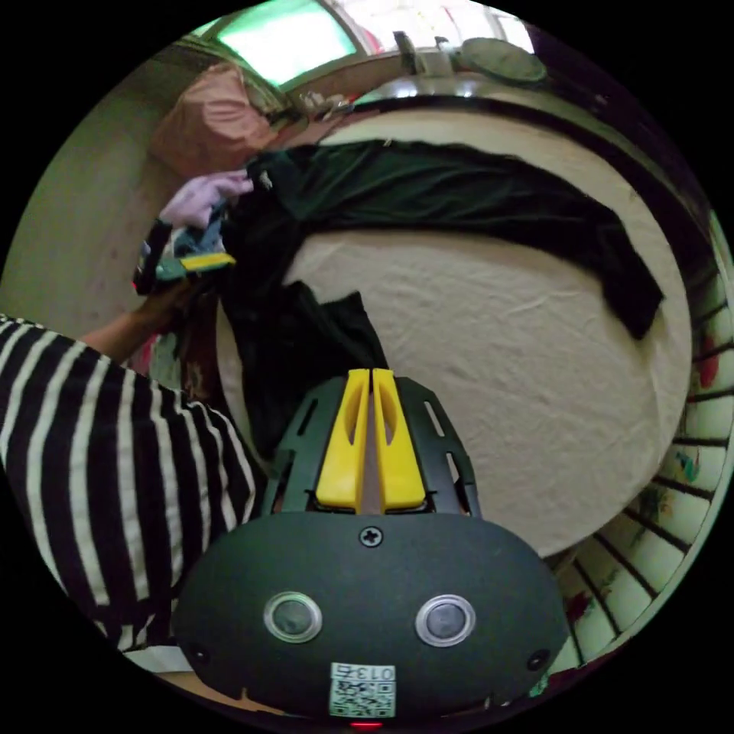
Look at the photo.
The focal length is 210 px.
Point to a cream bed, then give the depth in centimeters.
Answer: (x=497, y=344), 23.4 cm
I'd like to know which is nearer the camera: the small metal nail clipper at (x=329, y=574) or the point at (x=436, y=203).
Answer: No small metal nail clipper in view, so I can't say.
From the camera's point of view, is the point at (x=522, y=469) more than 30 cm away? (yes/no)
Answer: No
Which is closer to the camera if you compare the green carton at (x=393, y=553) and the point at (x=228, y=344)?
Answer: I don't see a green carton.
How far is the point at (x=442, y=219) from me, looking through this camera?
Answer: 27.4 cm
